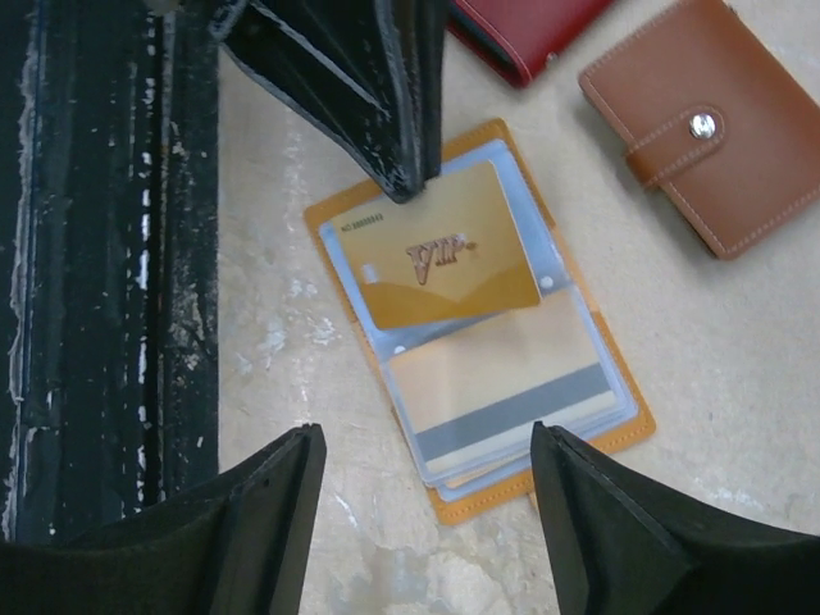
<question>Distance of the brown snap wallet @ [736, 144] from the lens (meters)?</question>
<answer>0.232</answer>
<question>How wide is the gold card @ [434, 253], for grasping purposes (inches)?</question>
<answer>1.9</answer>
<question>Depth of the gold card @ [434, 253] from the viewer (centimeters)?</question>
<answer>20.9</answer>
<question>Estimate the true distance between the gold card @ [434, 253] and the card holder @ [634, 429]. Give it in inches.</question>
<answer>4.6</answer>
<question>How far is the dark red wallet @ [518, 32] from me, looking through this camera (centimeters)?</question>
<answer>24.6</answer>
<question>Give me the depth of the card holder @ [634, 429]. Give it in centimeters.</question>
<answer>24.1</answer>
